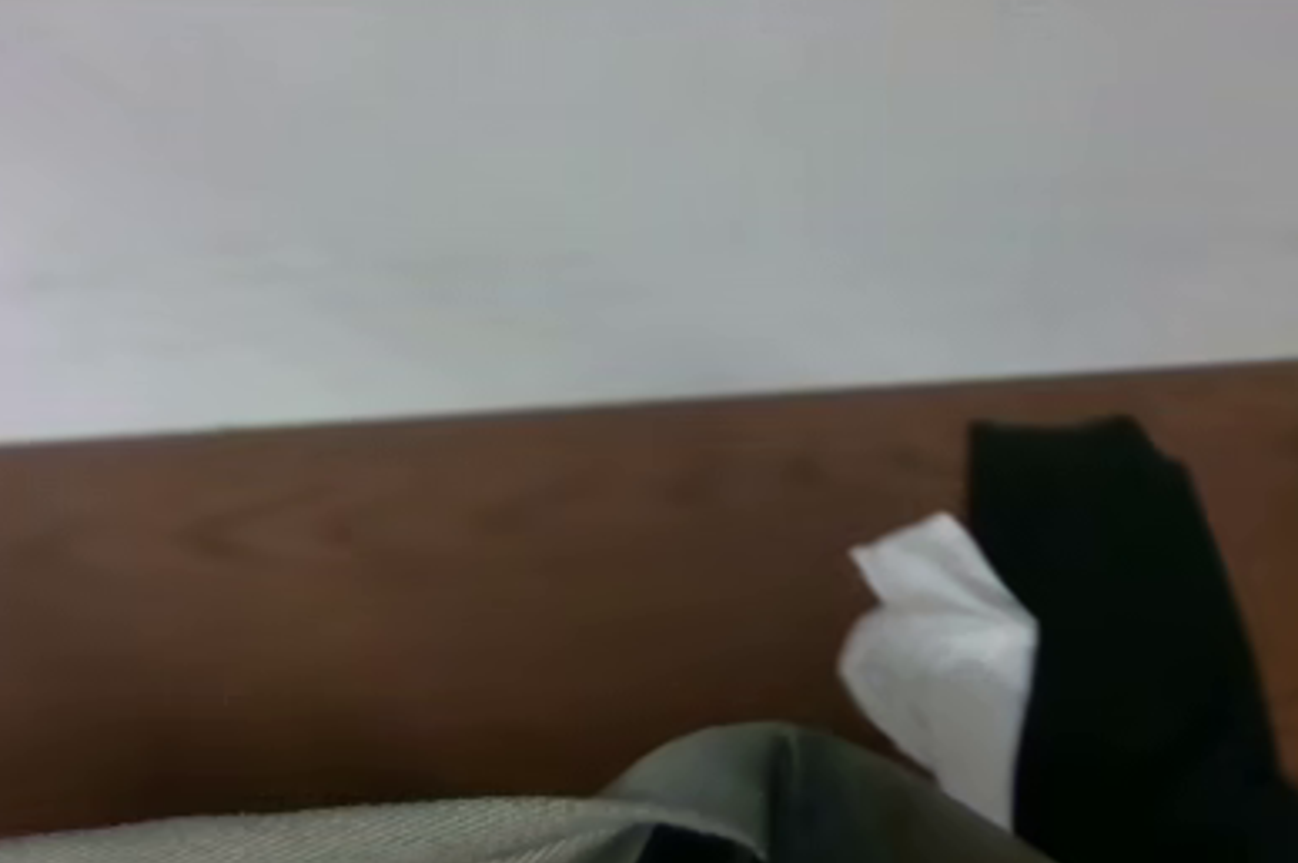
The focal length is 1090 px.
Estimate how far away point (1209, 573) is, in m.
0.72
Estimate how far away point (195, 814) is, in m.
0.61
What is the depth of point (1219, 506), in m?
0.78
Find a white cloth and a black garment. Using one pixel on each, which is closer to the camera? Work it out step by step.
White cloth: at (938, 650), depth: about 67.0 cm
Black garment: at (1162, 807), depth: about 56.7 cm
Compare the depths: 56.7 < 67.0
Answer: black garment
